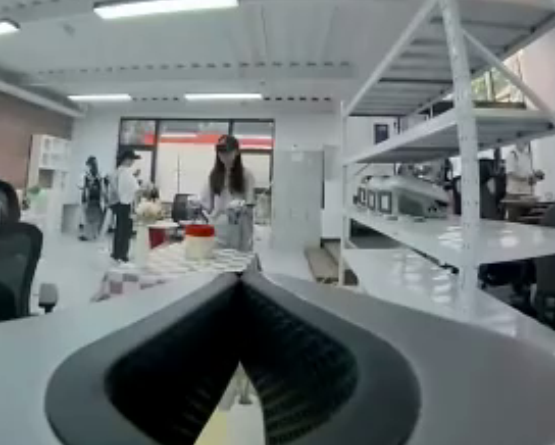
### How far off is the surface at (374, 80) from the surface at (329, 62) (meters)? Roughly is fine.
2.50

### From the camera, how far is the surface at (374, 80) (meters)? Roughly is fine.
1.67

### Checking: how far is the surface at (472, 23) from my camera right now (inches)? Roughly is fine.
38

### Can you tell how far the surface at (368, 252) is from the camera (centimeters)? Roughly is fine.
278

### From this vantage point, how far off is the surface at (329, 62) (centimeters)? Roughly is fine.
379

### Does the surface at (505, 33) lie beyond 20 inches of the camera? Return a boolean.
True

